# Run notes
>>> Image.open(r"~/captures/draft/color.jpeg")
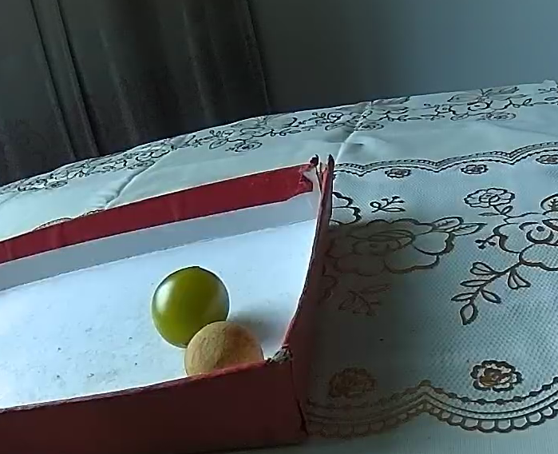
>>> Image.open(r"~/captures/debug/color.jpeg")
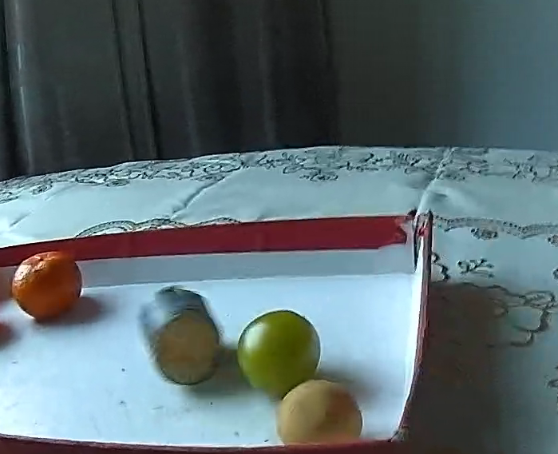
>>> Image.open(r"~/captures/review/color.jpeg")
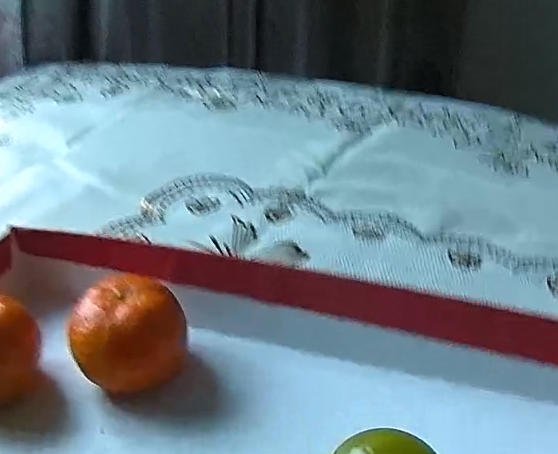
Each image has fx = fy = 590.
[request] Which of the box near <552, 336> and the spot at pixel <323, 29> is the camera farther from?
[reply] The spot at pixel <323, 29>
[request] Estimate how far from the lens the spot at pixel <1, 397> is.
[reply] 199 millimeters
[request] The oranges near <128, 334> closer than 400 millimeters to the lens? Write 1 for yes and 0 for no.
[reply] 1
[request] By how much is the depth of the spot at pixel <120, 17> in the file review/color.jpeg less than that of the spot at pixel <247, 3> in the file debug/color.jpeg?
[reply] 508 millimeters
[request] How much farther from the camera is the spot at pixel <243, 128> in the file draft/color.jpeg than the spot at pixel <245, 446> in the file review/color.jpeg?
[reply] 476 millimeters
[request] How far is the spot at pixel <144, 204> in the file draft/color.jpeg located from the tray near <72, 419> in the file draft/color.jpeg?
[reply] 198 millimeters
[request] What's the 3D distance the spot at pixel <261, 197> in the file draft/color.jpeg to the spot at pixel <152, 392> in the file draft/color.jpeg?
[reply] 190 millimeters
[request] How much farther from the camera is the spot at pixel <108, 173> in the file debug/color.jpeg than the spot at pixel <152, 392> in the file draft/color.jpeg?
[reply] 547 millimeters
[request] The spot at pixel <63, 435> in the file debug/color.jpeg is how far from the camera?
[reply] 240 millimeters
